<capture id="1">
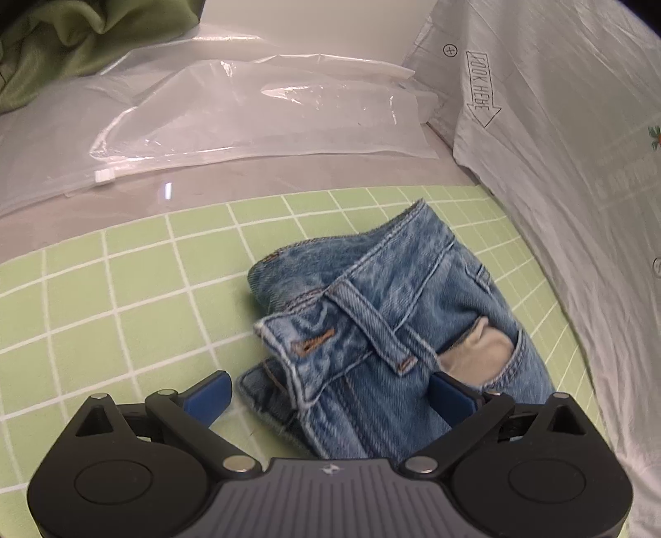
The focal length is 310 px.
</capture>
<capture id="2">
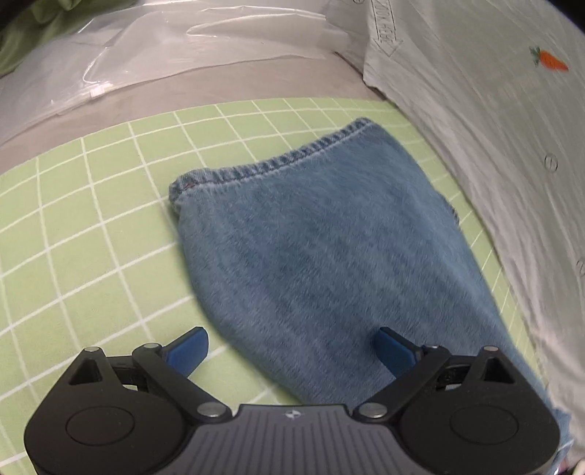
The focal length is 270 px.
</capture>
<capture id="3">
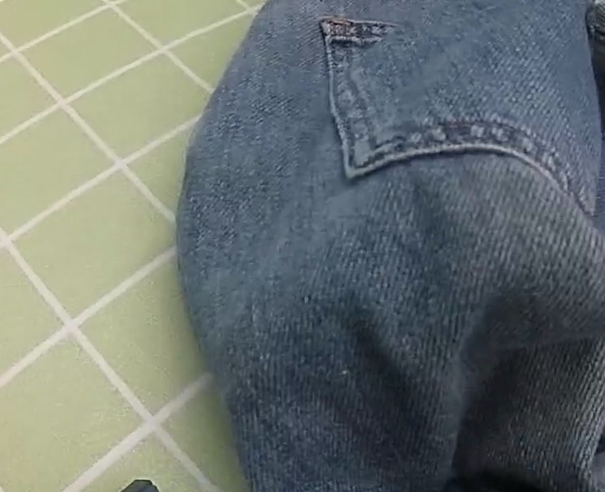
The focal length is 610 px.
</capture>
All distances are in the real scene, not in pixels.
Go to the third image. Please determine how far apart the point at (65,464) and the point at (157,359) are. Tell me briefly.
Roughly 0.042 meters.

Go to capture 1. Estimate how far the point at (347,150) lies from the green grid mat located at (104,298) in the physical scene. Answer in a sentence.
That's roughly 0.278 meters.

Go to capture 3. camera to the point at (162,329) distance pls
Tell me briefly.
About 0.183 meters.

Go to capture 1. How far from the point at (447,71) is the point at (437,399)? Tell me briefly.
Around 0.536 meters, point to point.

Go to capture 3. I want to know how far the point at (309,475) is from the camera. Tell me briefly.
Roughly 0.137 meters from the viewpoint.

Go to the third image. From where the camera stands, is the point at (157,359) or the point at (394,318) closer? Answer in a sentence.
The point at (394,318) is nearer.

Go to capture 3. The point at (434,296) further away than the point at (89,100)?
No

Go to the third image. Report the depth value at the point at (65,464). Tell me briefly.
0.157 meters or so.

